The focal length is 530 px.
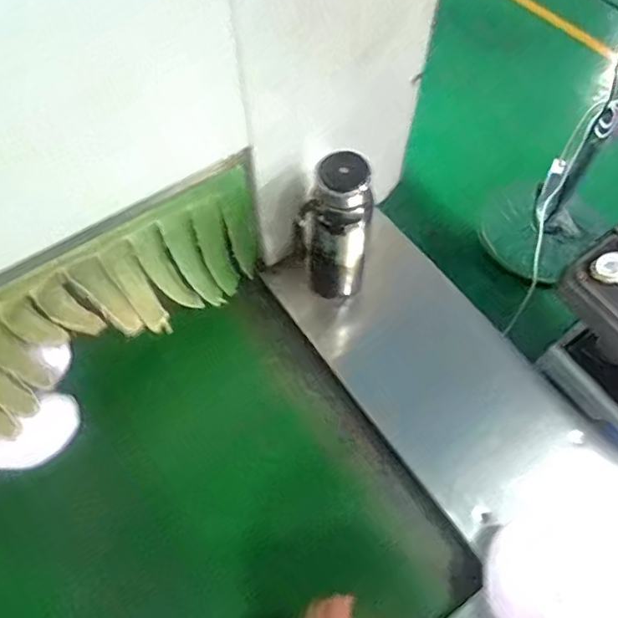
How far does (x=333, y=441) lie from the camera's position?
0.75 meters

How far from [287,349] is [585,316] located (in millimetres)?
399

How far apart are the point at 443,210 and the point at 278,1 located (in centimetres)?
126.0

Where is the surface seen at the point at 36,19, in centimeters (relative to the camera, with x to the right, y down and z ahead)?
(-20.9, -22.1, 40.5)

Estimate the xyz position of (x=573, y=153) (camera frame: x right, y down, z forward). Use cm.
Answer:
(70.4, -41.4, 143.8)

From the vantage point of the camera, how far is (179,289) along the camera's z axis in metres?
0.77

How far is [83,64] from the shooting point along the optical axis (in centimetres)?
46.0

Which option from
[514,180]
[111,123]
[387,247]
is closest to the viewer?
[111,123]

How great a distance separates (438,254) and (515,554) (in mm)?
1203

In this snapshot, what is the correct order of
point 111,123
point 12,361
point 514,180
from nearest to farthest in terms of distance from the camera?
1. point 111,123
2. point 12,361
3. point 514,180

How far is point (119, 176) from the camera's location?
1.865ft

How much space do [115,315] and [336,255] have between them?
1.028ft

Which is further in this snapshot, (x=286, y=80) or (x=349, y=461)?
(x=349, y=461)

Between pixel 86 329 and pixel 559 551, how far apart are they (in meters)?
0.64

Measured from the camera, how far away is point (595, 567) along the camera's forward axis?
2.042 ft

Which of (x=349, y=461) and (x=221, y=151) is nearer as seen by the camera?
(x=221, y=151)

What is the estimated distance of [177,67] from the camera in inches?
19.94

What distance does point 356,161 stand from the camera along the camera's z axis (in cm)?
63.9

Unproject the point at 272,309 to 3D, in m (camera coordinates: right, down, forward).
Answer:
(-0.057, 0.000, 0.814)

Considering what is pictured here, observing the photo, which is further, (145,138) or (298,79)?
(298,79)

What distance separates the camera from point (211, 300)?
0.80 m

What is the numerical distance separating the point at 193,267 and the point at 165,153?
204 millimetres

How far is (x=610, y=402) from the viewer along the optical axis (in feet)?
2.71
